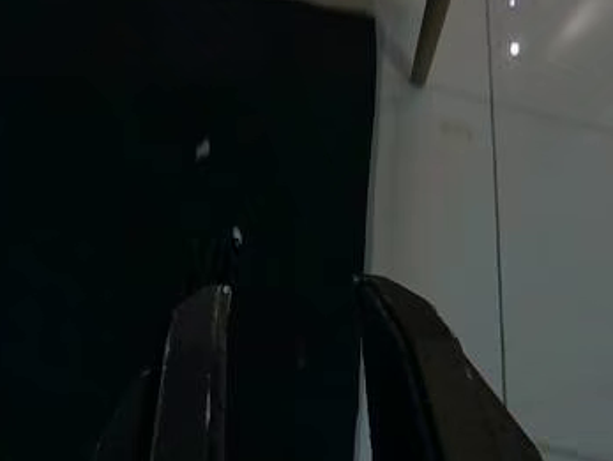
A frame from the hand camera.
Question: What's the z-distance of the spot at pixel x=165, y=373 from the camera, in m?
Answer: 0.086 meters.

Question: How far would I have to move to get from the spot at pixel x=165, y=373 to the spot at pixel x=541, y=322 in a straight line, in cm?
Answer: 92.9 centimeters.

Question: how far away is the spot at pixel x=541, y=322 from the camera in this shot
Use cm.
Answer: 95.6 centimeters.

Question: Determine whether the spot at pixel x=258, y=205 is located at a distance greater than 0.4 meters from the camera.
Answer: Yes.

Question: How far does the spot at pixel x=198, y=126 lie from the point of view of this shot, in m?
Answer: 1.011 meters.

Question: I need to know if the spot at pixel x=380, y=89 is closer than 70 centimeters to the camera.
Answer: No.

